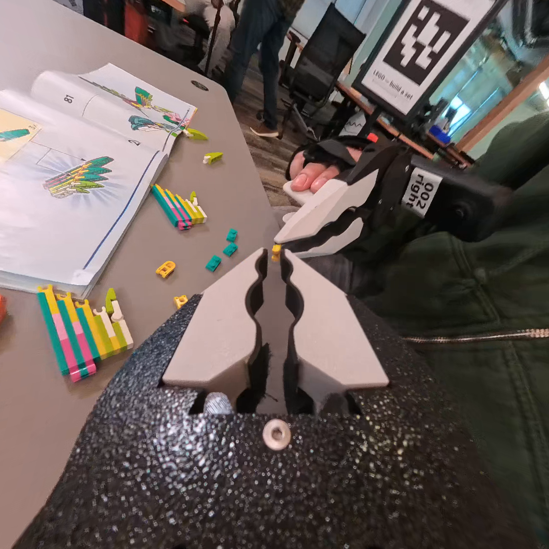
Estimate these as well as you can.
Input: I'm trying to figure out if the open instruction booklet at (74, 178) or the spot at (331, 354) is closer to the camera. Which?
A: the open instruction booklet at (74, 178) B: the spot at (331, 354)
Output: B: the spot at (331, 354)
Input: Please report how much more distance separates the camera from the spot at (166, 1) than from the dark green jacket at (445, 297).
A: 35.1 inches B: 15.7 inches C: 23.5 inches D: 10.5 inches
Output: A: 35.1 inches
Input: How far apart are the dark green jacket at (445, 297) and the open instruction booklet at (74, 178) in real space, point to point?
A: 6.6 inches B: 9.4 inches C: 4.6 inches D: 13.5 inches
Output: D: 13.5 inches
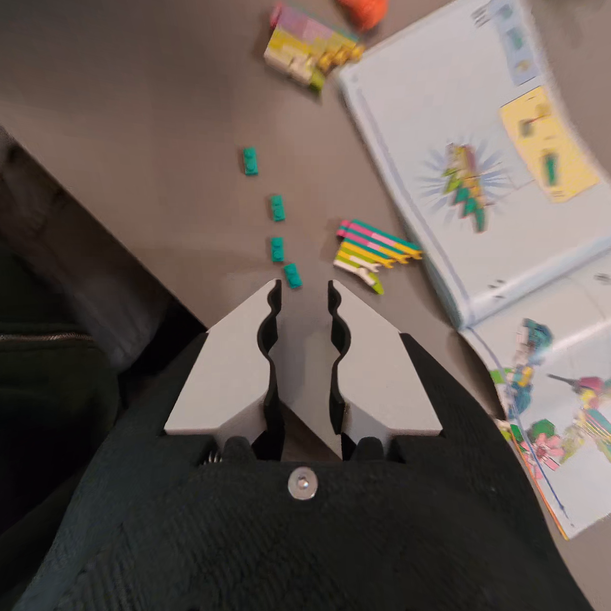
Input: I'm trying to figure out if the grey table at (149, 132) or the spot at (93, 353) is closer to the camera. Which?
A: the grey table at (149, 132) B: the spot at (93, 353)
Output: A: the grey table at (149, 132)
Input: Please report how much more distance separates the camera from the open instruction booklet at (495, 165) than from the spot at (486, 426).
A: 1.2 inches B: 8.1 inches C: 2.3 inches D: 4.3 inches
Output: D: 4.3 inches
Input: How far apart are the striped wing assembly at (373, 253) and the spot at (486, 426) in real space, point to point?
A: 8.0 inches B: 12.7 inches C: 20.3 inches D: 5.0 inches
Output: D: 5.0 inches
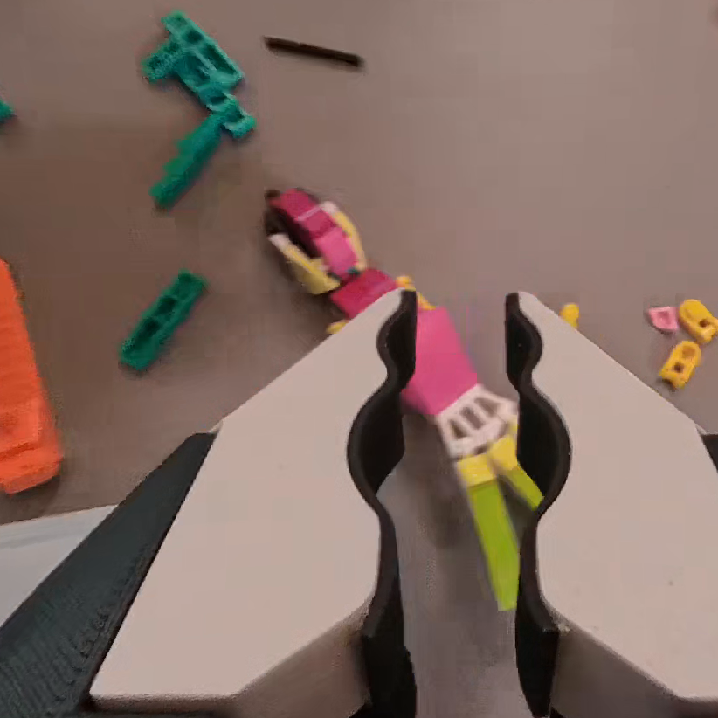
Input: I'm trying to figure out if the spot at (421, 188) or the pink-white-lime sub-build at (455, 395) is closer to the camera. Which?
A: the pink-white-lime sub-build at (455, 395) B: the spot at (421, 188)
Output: A: the pink-white-lime sub-build at (455, 395)
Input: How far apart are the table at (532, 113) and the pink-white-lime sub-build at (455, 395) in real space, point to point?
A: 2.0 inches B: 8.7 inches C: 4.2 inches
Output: C: 4.2 inches
